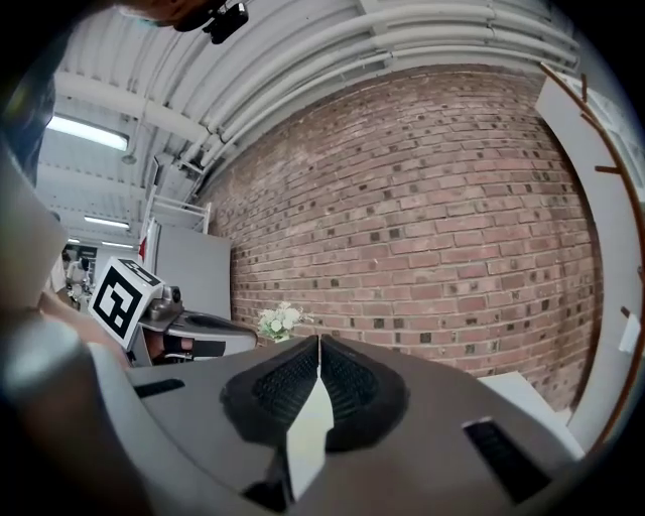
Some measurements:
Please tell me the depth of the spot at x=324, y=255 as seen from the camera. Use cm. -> Depth: 70 centimeters.
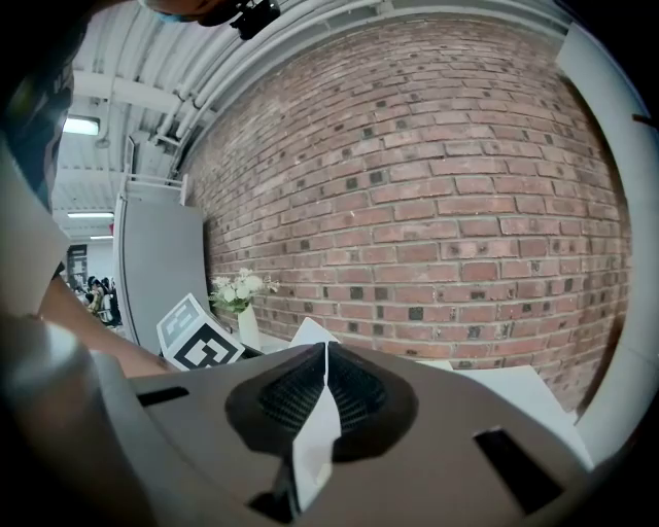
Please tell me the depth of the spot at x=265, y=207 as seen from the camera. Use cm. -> Depth: 63 centimeters.
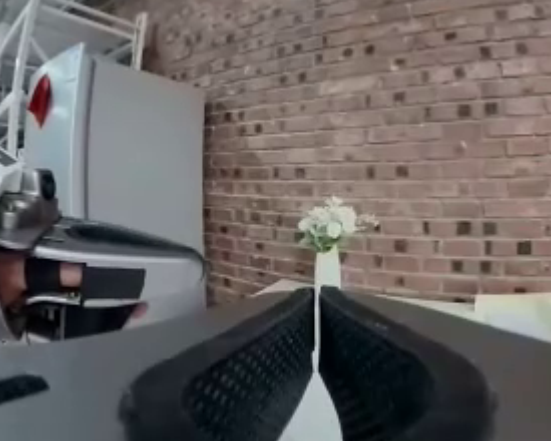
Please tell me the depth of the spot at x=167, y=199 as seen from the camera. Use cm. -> Depth: 108 centimeters.
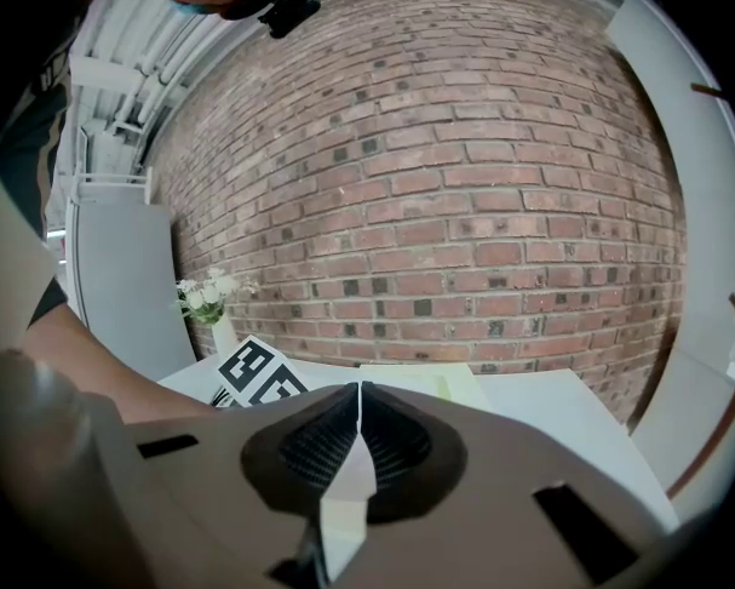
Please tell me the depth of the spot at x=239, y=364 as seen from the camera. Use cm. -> Depth: 16 centimeters.
